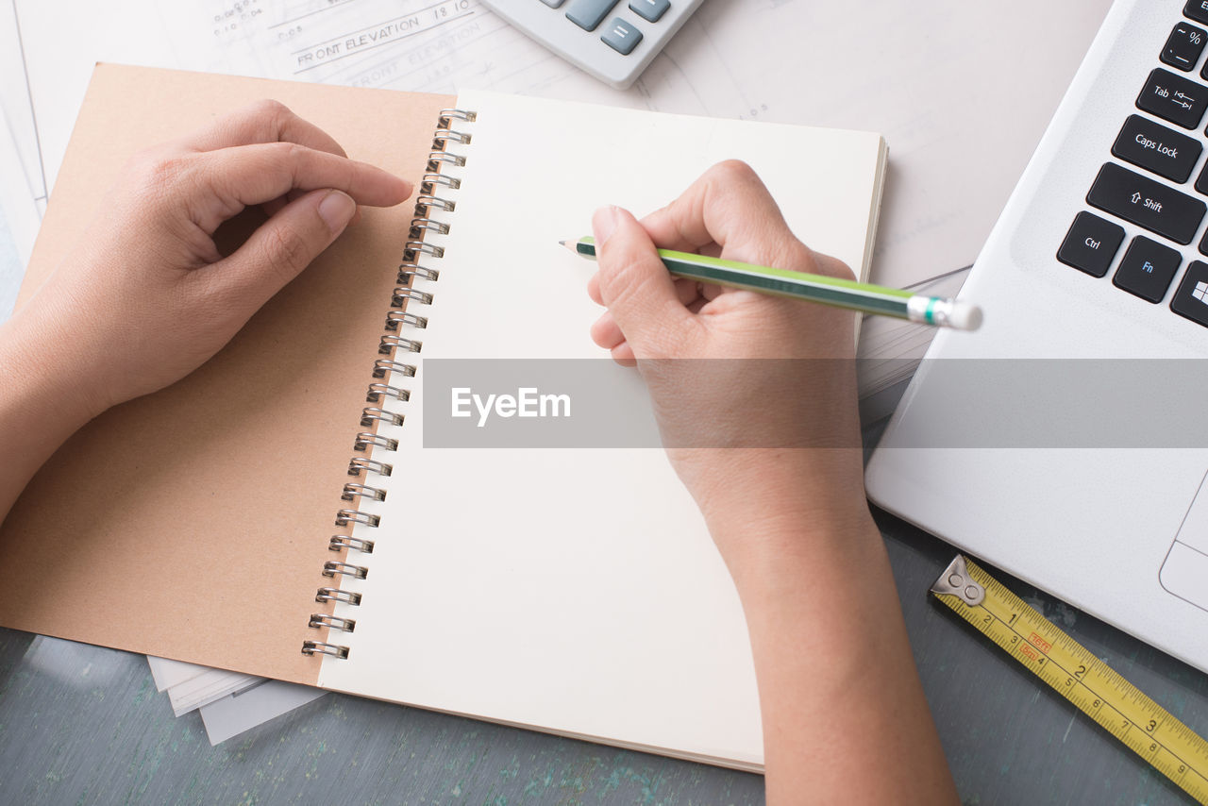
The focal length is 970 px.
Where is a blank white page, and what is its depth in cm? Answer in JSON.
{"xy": [570, 524], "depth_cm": 33.1}
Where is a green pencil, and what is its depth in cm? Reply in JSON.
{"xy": [808, 288], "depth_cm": 27.0}
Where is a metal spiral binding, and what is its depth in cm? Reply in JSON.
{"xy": [389, 370], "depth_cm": 35.1}
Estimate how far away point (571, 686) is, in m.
0.318
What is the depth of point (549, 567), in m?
0.328
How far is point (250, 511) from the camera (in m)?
0.340
